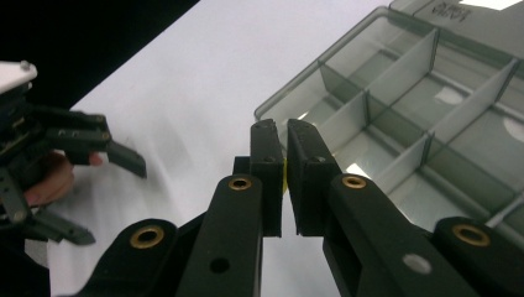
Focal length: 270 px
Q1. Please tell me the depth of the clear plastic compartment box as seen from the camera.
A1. About 190 mm.

